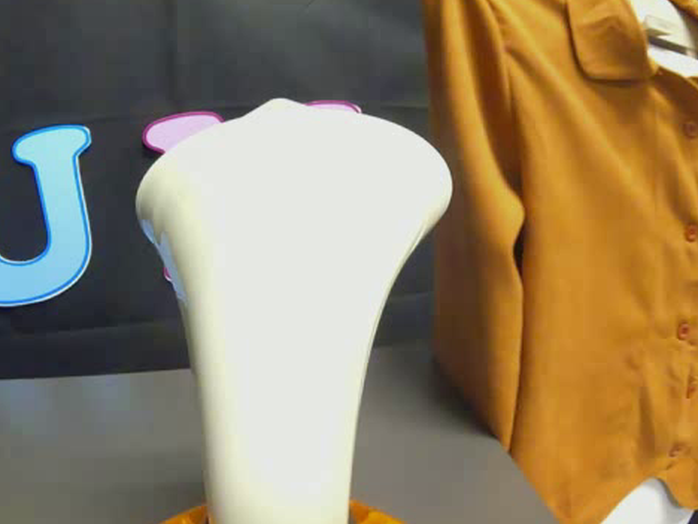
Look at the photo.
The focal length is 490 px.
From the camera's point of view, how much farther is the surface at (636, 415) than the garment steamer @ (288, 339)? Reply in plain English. 250mm behind.
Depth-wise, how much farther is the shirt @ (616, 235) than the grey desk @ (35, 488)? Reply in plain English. The shirt @ (616, 235) is farther by 77mm.
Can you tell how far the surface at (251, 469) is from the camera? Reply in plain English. It's about 98mm away.
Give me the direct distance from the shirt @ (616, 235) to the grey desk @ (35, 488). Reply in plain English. roughly 466mm
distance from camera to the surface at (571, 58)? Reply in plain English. About 299mm.
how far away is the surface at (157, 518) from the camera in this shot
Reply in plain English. The depth is 239mm.
